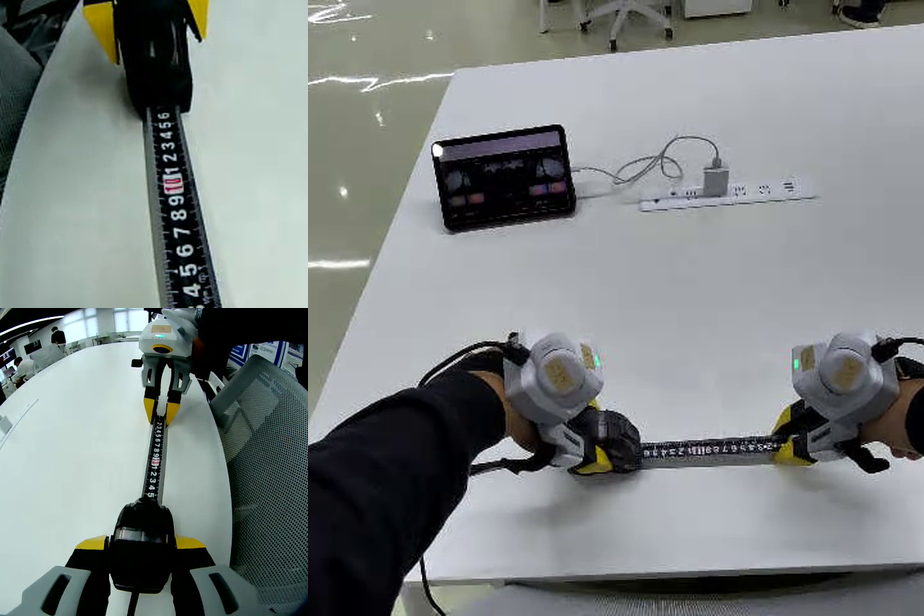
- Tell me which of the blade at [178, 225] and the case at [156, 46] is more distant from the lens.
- the case
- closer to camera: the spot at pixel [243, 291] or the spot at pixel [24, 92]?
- the spot at pixel [243, 291]
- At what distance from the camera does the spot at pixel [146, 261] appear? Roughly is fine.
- 0.15m
